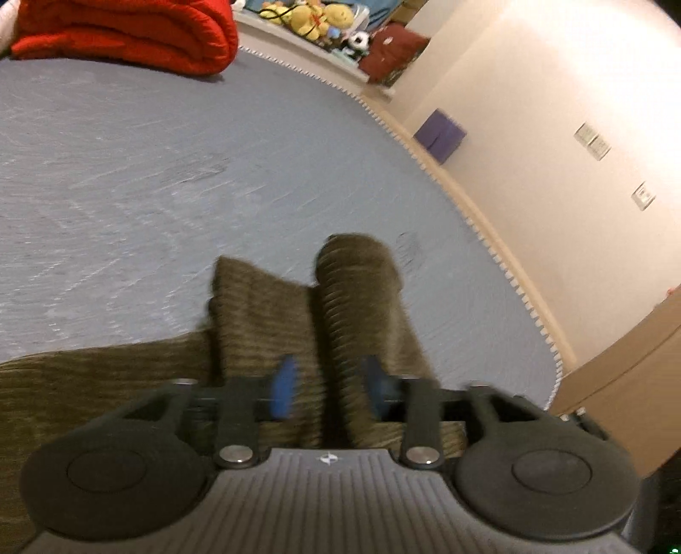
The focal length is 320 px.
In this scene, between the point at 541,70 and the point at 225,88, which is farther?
the point at 541,70

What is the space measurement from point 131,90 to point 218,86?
26.6cm

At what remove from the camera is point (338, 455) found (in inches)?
2.45

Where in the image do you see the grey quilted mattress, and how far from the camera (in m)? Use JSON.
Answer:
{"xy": [127, 170], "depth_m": 0.318}

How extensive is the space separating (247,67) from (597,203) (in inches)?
60.52

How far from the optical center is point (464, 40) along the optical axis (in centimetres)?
128.9

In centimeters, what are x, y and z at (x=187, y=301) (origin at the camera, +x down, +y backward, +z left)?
(1.4, -26.6, 13.0)

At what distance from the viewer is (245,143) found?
1.699 feet

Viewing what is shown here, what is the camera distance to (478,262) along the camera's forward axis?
2.670ft

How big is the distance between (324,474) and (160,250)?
0.290 metres

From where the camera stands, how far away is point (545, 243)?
1216mm

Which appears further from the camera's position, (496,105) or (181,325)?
(496,105)

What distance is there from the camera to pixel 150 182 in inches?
13.01

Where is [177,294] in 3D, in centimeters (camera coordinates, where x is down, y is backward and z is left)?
(0.8, -26.4, 14.0)

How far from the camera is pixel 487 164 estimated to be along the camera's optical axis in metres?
1.385

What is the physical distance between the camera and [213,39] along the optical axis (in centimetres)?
52.5

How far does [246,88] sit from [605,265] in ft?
5.022

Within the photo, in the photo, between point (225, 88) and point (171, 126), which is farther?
point (225, 88)
